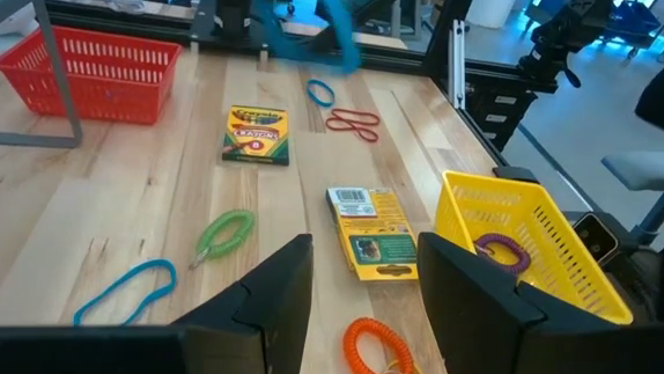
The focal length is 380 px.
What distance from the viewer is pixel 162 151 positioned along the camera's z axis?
0.392 m

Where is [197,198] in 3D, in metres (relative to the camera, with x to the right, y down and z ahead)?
(-0.126, 0.011, 0.352)

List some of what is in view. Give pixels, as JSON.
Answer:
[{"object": "red basket", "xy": [90, 71]}]

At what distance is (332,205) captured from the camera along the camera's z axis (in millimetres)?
369

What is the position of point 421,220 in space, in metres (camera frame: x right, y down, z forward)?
(0.094, 0.035, 0.391)

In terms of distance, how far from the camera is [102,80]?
1.222ft

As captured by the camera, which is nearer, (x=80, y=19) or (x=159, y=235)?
(x=159, y=235)

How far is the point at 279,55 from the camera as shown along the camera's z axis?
0.623 m

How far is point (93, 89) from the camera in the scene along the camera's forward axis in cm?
37.9

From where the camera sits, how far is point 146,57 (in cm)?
46.5

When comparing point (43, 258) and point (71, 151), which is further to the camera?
point (71, 151)

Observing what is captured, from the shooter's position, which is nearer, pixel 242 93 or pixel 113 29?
pixel 242 93

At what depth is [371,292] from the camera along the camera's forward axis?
311 mm

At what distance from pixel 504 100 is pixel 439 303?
0.756m

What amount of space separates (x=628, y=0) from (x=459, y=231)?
553.2cm

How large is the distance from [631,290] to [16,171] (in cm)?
56.7

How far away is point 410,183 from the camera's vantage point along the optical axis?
0.435 metres

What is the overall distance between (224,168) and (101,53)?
0.233m
